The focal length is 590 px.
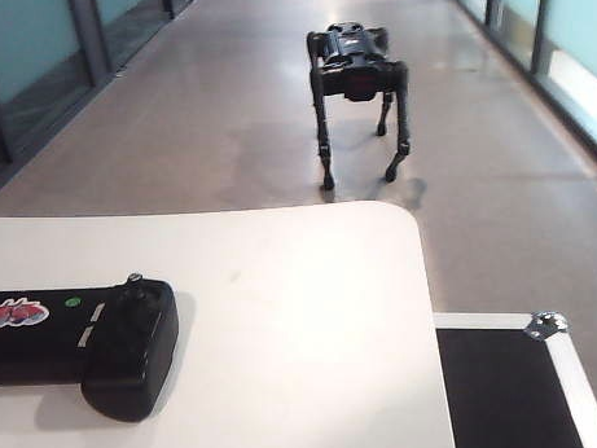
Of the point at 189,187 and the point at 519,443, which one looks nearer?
the point at 519,443

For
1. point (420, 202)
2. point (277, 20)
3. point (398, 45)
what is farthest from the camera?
point (277, 20)

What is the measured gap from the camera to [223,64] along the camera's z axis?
3.48 m

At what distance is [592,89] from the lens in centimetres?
237.1

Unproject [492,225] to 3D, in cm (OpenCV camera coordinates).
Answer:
(60.7, 0.6, 181.1)

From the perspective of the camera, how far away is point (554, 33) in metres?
2.60

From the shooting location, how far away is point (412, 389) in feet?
1.23

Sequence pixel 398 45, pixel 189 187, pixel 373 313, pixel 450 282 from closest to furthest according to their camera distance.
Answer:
1. pixel 373 313
2. pixel 450 282
3. pixel 189 187
4. pixel 398 45

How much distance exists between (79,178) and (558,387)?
2.05 meters

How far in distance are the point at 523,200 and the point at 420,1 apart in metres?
3.14

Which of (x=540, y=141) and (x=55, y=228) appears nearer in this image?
(x=55, y=228)

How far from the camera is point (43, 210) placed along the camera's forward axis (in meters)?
2.10

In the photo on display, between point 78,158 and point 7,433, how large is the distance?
2.24 meters

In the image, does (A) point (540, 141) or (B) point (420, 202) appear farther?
(A) point (540, 141)

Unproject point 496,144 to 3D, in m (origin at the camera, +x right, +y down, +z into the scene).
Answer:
(0.794, -0.319, 2.337)

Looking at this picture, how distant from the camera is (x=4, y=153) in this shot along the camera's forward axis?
2326mm

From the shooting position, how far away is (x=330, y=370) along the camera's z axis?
15.47 inches

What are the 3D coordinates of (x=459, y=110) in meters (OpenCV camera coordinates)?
(0.730, -0.515, 2.664)

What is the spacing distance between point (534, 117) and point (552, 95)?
160mm

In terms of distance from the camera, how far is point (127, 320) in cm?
39.0

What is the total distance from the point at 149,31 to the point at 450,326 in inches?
150.04

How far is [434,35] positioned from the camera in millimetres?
3771

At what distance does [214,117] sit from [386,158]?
912 mm
